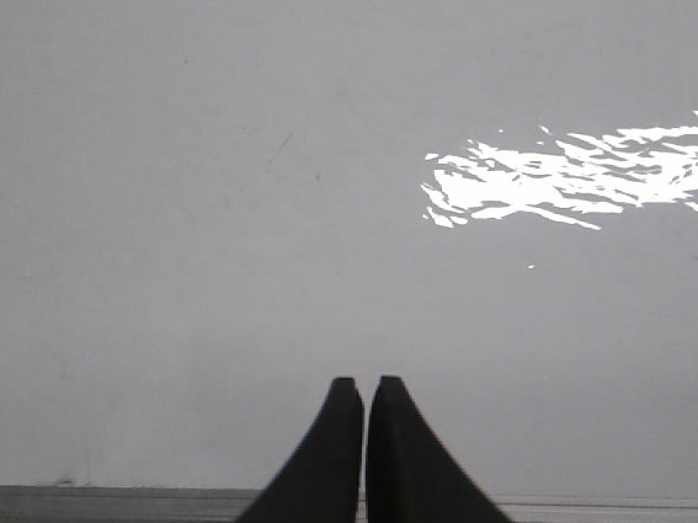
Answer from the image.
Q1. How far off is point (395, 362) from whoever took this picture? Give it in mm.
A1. The camera is 211 millimeters from point (395, 362).

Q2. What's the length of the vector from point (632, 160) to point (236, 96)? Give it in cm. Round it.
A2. Approximately 16 centimeters.

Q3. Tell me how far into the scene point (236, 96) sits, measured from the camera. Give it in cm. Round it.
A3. I'd estimate 25 centimeters.

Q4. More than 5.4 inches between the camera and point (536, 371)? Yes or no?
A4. Yes.

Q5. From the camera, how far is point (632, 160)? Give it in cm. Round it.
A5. Approximately 22 centimeters.

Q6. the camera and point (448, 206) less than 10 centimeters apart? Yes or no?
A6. No.

